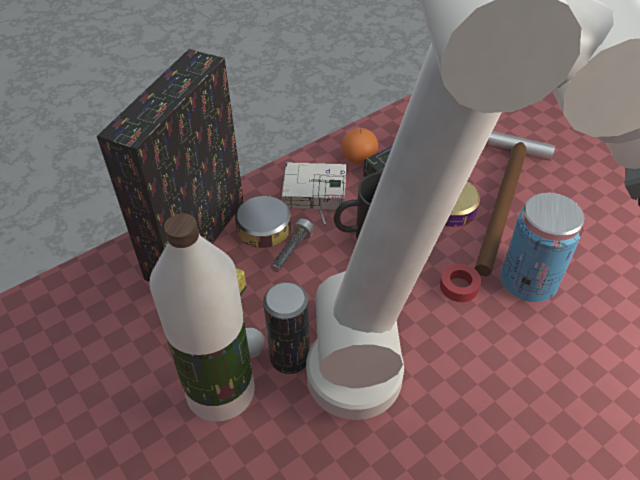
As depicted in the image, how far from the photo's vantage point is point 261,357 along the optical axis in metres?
0.877

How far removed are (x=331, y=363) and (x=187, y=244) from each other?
22.4cm

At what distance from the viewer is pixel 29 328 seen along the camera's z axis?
91.0 cm

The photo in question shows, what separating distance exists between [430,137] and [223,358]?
1.137 feet

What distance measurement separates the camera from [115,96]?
102.25 inches

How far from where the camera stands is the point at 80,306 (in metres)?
0.934

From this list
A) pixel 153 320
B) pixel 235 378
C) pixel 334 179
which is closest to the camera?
pixel 235 378

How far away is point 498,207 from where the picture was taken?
102.5cm

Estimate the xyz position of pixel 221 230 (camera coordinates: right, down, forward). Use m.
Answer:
(-0.154, -0.015, 1.024)

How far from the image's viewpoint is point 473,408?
2.709 ft

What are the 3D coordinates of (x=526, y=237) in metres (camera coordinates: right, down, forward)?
(0.268, -0.003, 0.854)

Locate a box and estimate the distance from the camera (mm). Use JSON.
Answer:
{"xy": [175, 155], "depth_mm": 830}

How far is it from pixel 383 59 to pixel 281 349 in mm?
2163

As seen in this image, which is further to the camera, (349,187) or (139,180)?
(349,187)

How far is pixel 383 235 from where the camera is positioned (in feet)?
2.013

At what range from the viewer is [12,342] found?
2.935 feet

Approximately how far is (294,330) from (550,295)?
1.255 feet

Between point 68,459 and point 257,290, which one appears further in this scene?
point 257,290
